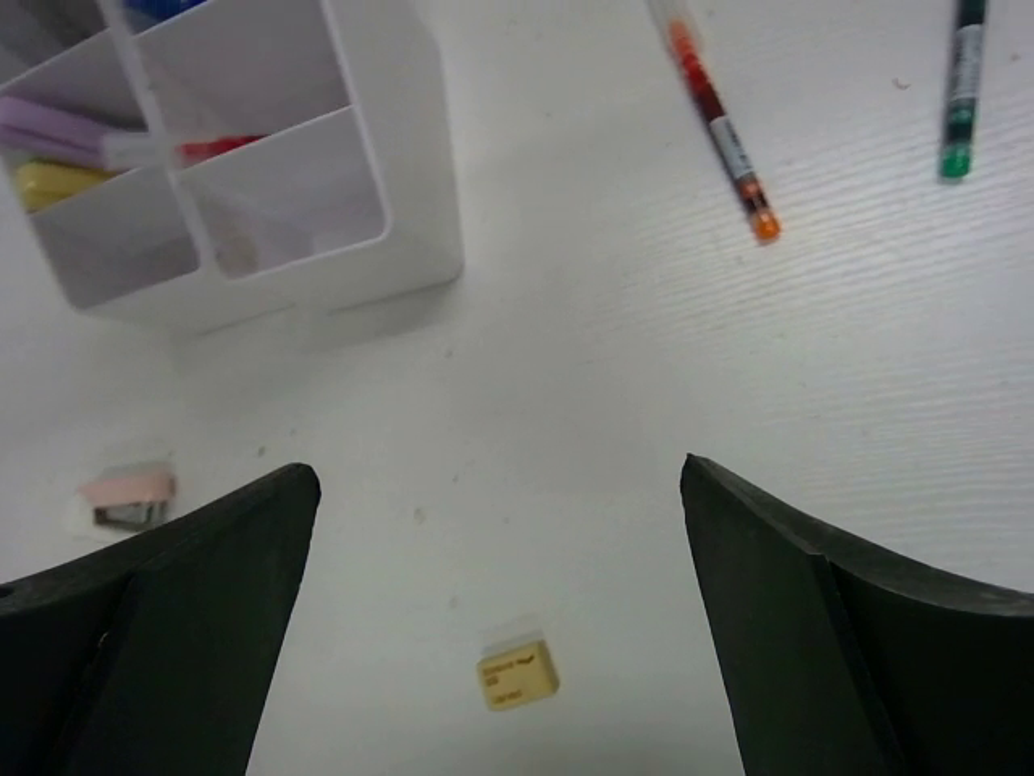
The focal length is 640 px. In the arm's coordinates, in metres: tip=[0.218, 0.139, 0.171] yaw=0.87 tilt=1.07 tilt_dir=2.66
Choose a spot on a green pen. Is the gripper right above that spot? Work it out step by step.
Green pen: pixel (963, 97)
Where the gripper would land: (632, 482)
Error right in the image ≈ 0.140 m
Error up in the image ≈ 0.150 m
Image right, in the arm's axes = (cos(yaw), sin(yaw)) = (cos(0.87), sin(0.87)) = (0.645, 0.764)
Image up, in the arm's axes = (-sin(yaw), cos(yaw)) = (-0.764, 0.645)
Move = error right * image right + error up * image up = 0.140 * (0.645, 0.764) + 0.150 * (-0.764, 0.645) = (-0.024, 0.204) m
New position = tip + move = (0.218, 0.139) + (-0.024, 0.204) = (0.194, 0.343) m
Length of the move = sqrt((-0.024)^2 + 0.204^2) = 0.205 m
Lined up (within 0.02 m)? 0.205 >= 0.02, so no
